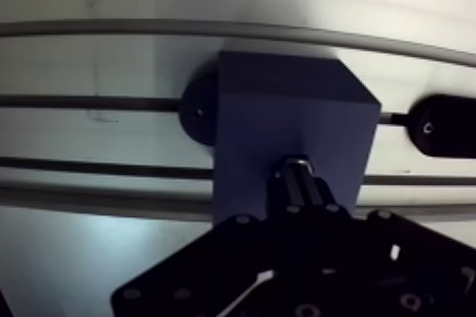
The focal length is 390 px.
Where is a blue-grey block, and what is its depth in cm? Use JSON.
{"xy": [298, 107], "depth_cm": 16.9}
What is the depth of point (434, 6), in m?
0.21
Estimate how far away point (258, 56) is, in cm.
21.9
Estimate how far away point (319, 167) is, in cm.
18.4
